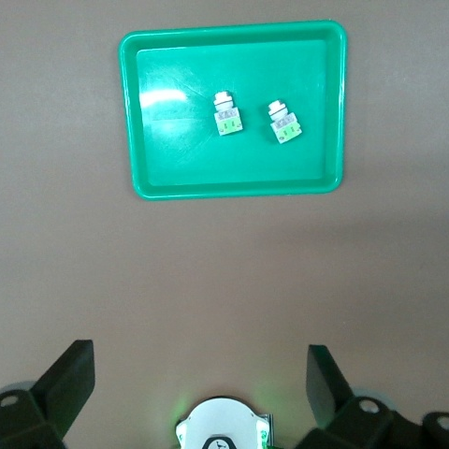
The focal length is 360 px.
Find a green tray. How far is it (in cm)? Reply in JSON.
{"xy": [290, 63], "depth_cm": 55.7}
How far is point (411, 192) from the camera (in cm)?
60.8
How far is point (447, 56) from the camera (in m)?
0.552
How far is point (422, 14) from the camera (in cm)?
53.7
